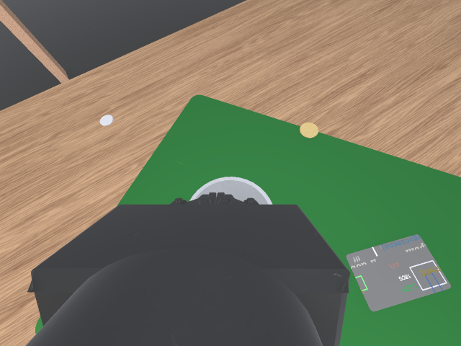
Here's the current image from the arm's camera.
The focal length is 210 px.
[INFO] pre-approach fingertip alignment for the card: right by 18.0 cm, then down by 9.8 cm
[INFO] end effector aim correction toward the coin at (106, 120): left by 18.4 cm, then up by 5.5 cm
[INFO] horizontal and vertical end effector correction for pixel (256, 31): right by 5.5 cm, then up by 21.7 cm
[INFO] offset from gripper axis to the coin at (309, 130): right by 11.9 cm, then up by 4.1 cm
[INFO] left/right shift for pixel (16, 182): left by 29.0 cm
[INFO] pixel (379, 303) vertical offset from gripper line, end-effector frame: down by 12.1 cm
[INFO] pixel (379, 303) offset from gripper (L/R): right by 15.6 cm
